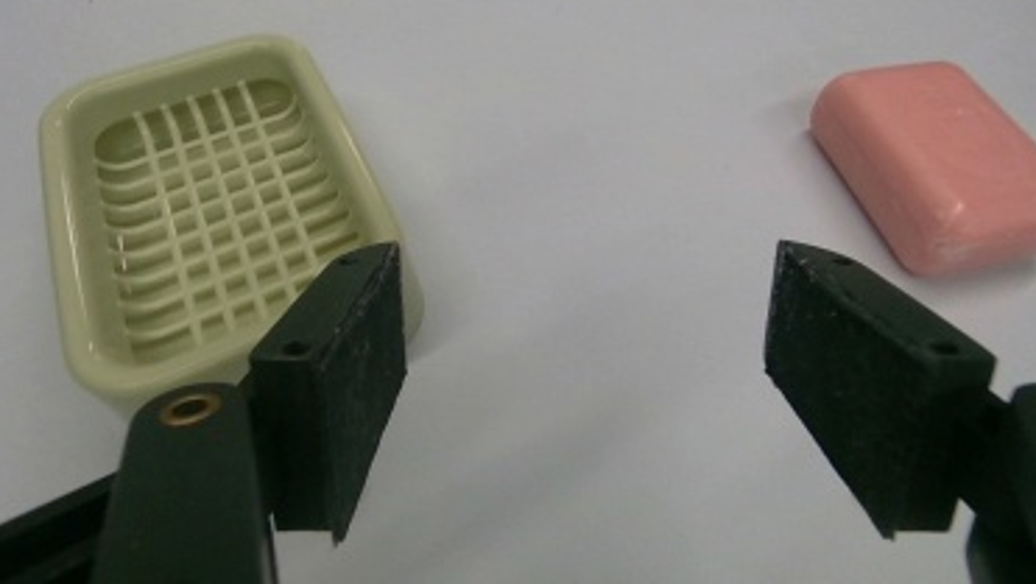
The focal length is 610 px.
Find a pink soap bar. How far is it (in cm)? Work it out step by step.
Position in the image: (967, 196)
Opposite edges: (841, 76), (1020, 255)
Apparent size = √((1020 − 841)² + (255 − 76)²) = 253 px
True size ≈ 8.1 cm
Depth = focal length × true size ÷ apparent size = 610 × 8.1 ÷ 253 = 19.5 cm
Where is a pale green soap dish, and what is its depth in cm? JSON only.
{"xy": [210, 185], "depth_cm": 19.3}
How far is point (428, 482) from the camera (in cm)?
15.8
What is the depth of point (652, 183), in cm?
21.8
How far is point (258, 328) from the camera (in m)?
0.146
